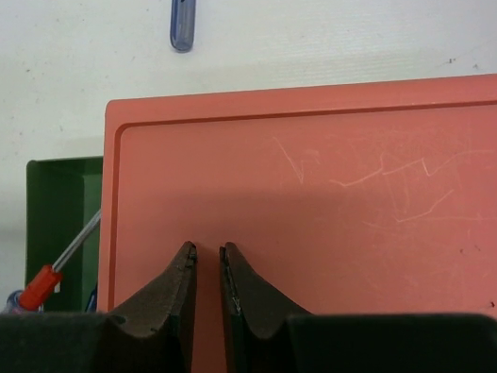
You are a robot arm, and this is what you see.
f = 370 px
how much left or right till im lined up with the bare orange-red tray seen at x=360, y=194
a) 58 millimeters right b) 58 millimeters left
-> a
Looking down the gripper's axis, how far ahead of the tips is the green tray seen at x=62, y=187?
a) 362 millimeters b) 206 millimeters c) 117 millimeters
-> c
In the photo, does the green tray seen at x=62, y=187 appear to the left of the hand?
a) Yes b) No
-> a
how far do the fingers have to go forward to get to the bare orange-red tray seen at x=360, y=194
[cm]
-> 1.0 centimeters.
